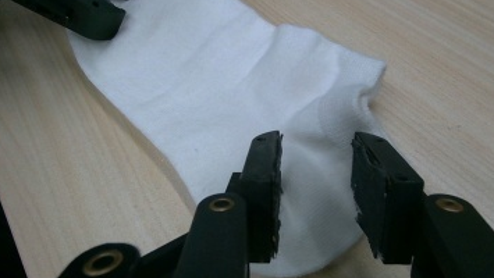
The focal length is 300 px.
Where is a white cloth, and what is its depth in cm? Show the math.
Pixel: (216, 78)
Edges: (177, 168), (327, 40)
Apparent size = sqrt((327 - 177)**2 + (168 - 40)**2) = 197 px
Physical size ~ 8.1 cm
Depth = focal length * physical size / apparent size = 300 * 8.1 / 197 = 12.3 cm
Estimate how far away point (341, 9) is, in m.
0.16
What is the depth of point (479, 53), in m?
0.14
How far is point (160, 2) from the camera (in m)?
0.16
